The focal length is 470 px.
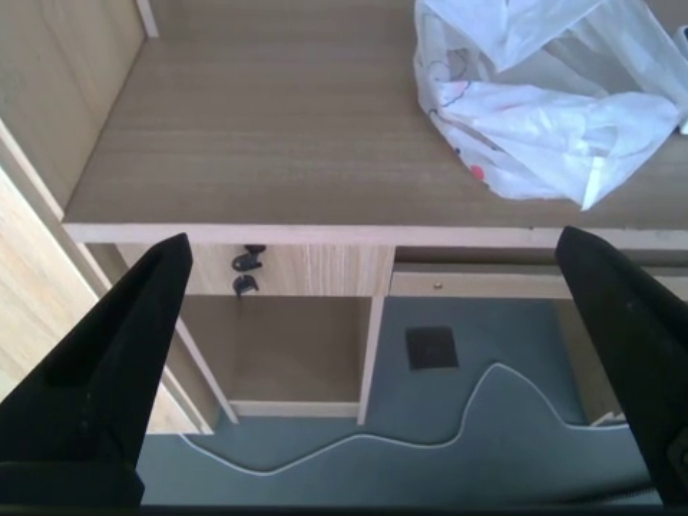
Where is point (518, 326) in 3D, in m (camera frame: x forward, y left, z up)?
(1.176, -0.429, -0.170)

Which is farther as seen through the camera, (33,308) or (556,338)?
(556,338)

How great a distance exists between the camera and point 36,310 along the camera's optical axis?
0.53 meters

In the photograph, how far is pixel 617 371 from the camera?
10.4cm

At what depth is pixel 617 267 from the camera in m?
0.11

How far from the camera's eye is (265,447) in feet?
3.22

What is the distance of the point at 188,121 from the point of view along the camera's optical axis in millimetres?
511

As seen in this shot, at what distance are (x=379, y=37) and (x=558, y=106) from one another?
317mm

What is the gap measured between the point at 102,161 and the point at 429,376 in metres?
0.85

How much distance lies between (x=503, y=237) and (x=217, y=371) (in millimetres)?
573

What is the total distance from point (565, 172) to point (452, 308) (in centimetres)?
81.8

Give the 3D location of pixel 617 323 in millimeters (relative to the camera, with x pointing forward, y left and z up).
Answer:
(104, -59, -14)

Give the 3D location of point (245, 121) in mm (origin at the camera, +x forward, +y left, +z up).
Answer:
(514, 108, 150)

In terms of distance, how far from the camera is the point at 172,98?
0.54m

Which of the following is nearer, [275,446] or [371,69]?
[371,69]

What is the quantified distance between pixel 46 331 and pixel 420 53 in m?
0.56

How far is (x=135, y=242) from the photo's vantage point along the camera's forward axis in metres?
0.44

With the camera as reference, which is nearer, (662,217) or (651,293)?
(651,293)

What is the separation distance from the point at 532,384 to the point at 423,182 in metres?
0.81

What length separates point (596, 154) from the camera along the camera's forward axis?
0.39 meters

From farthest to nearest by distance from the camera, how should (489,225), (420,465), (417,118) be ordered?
(420,465) → (417,118) → (489,225)

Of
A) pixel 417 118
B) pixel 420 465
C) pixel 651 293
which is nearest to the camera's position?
pixel 651 293

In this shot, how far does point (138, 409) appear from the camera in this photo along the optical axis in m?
0.10
